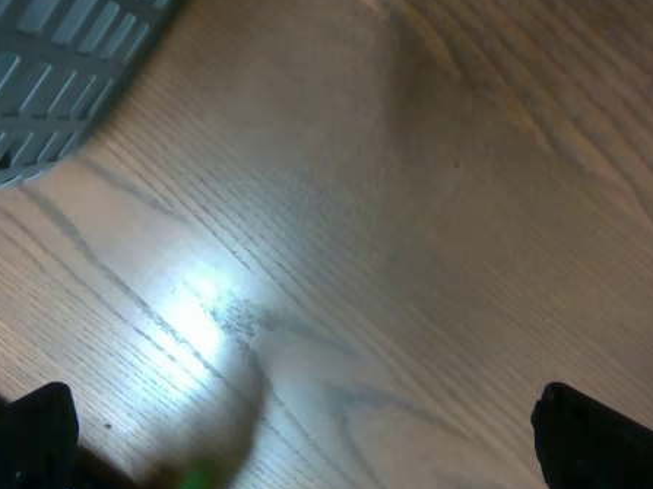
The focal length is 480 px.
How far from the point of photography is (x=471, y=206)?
31.4 centimetres

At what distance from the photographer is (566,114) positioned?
302 millimetres

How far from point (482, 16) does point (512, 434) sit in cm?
28.0

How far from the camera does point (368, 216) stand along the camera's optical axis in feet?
1.039

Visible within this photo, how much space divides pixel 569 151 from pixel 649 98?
0.180ft

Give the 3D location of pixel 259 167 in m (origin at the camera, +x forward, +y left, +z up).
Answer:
(0.312, 0.045, 0.051)

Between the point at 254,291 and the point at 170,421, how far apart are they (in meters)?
0.123

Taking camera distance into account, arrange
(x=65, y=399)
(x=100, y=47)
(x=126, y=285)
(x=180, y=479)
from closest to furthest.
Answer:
(x=65, y=399) → (x=100, y=47) → (x=126, y=285) → (x=180, y=479)

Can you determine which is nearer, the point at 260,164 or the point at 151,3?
the point at 151,3

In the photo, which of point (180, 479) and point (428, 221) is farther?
point (180, 479)

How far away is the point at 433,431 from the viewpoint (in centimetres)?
34.4

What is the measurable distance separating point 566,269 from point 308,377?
0.617 feet

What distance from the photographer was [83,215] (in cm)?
32.1

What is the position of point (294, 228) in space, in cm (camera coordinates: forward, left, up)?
(31.9, 2.2, 1.1)

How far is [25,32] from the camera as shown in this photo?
0.167 metres

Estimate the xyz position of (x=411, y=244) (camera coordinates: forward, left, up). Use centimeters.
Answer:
(31.9, -5.6, 0.0)

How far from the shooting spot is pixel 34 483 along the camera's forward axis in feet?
0.273

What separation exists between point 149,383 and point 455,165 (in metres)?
0.265

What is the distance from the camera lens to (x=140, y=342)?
33.8 centimetres

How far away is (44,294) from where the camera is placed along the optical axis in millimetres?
333

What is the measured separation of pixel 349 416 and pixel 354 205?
153 mm

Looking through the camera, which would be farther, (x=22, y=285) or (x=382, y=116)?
(x=22, y=285)

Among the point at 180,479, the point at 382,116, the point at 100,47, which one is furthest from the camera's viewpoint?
the point at 180,479
